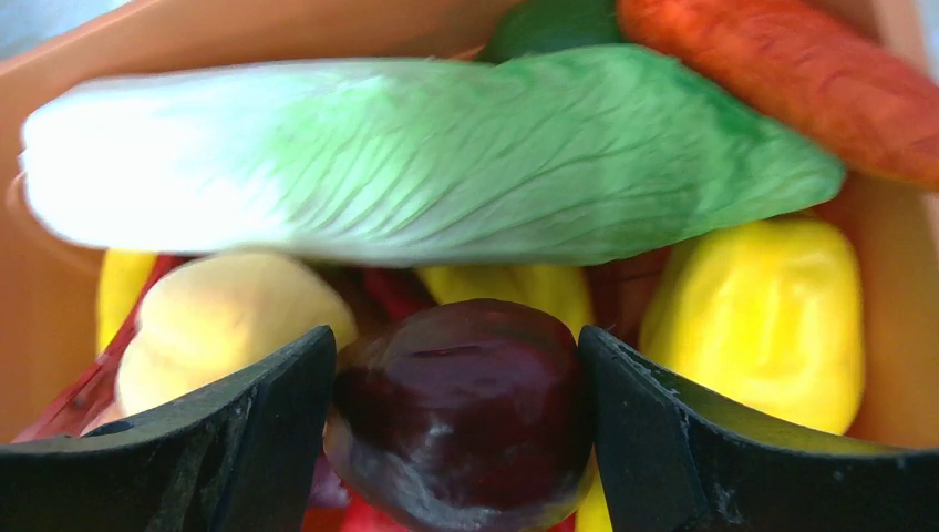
Of the dark purple fruit and the green-white cabbage, the lower depth value goes to the dark purple fruit.
The green-white cabbage @ (x=444, y=154) and the carrot @ (x=797, y=78) are 103 mm apart.
To grasp the green-white cabbage, the gripper must open about 68 mm.
In this image, the depth of the carrot is roughly 132 mm.
The longest measurement of the green-white cabbage is around 282 mm.
